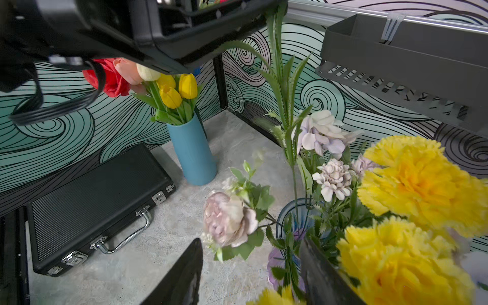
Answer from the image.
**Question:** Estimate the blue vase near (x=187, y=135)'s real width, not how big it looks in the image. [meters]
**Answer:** 0.086

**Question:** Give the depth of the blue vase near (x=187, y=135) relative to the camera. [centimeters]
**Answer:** 40.8

